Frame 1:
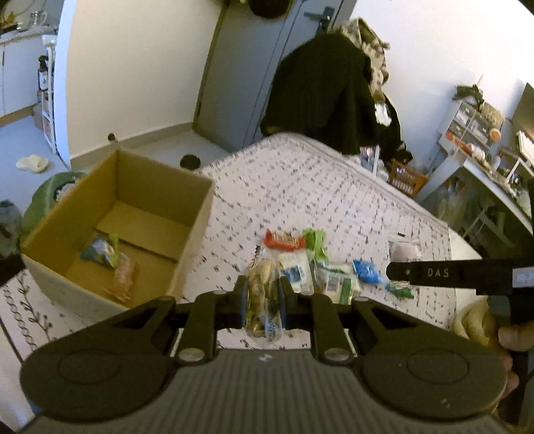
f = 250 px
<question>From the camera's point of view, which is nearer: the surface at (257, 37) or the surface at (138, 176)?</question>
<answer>The surface at (138, 176) sits closer.</answer>
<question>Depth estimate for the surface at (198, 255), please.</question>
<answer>Around 32.8 cm.</answer>
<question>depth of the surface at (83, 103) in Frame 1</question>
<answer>81.3 cm, roughly.</answer>
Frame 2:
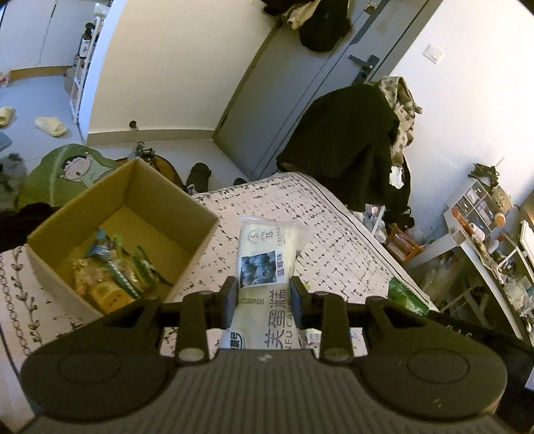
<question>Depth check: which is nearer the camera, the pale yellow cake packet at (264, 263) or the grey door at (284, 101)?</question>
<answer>Pretty sure it's the pale yellow cake packet.</answer>
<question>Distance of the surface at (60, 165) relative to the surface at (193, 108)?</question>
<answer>approx 84.4 cm</answer>
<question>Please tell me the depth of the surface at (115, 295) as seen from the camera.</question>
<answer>Close to 21.4 cm.</answer>
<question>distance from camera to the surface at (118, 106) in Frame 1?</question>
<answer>100.2 cm from the camera.</answer>
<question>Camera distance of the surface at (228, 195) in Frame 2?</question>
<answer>Looks like 50.2 cm.</answer>
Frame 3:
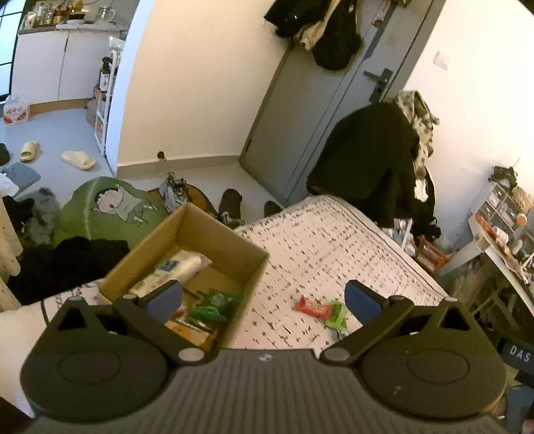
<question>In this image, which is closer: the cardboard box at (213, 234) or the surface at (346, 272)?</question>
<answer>The cardboard box at (213, 234) is the nearer one.</answer>
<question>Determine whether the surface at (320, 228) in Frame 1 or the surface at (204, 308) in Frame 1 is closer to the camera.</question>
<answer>The surface at (204, 308) in Frame 1 is in front.</answer>
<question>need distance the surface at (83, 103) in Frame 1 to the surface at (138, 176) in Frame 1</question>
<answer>I get 96.6 cm.</answer>
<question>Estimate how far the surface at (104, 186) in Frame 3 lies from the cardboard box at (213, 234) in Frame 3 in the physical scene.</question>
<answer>Close to 99.3 cm.</answer>
